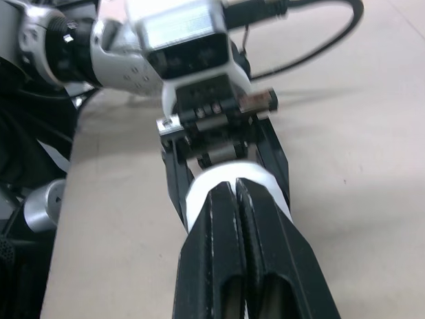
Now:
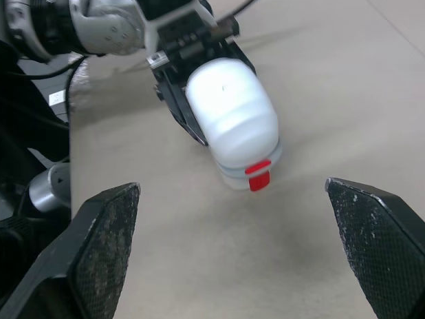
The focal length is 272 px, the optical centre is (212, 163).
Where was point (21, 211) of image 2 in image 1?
[10, 229]
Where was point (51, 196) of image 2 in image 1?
[46, 215]
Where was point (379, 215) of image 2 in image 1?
on the gripper
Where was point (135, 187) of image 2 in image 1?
on the gripper
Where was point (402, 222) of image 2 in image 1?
on the gripper
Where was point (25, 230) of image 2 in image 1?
[7, 256]
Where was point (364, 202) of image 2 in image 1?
on the gripper
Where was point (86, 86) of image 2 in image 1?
[99, 110]
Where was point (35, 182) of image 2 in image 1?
[32, 197]
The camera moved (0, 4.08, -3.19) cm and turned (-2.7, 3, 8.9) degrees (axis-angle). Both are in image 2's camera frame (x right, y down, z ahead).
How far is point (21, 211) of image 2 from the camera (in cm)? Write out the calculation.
Same point in image 1: (10, 229)
Lens distortion: small
With the camera's turn undone = (10, 229) rotated by (2.7, -3, -8.9) degrees = (2, 250)
Shift in y = 250 − 211 = 39 px
Pixels from centre = 250 − 163 = 87 px
Depth = (focal length × move down − pixels from centre × move ahead) ÷ shift = (272 × 4.08 − 87 × (-3.19)) ÷ 39 = (1109.76 − (-277.53)) ÷ 39 = 1387.29 ÷ 39 = 35.6 cm
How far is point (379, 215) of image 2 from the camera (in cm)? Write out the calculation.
Same point in image 1: it moves with the camera, so can't triangulate
Depth by eye ≈ 7.0 cm
